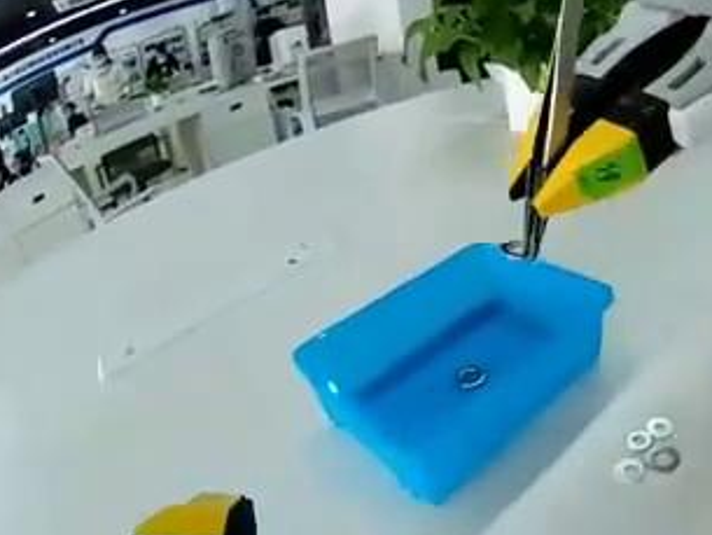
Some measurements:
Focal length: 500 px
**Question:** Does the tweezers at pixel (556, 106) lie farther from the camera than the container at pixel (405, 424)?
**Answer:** no

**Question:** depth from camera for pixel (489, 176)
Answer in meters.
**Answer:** 0.624

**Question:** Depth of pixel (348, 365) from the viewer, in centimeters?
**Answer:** 31.8

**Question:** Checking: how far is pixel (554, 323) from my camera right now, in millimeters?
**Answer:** 315

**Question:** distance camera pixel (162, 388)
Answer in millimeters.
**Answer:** 390

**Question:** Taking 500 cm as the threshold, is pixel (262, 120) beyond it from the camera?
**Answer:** no

